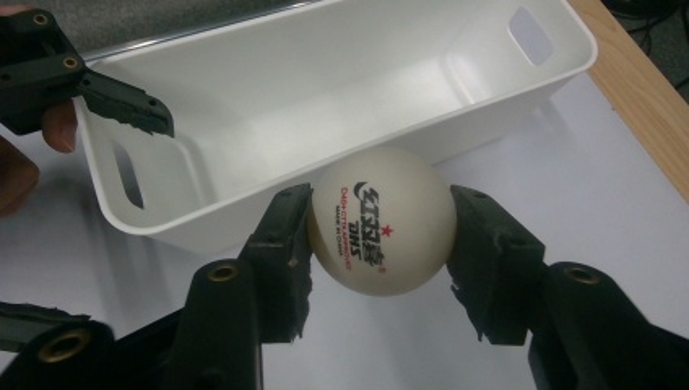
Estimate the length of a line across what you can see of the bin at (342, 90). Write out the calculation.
Real size ≈ 27.3 cm
Opposite edges: (90, 167), (596, 48)
Size in the image = sqrt((596 - 90)^2 + (167 - 48)^2) = 520 px
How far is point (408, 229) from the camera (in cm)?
8.2
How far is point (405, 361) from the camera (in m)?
0.23
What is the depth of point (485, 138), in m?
0.26
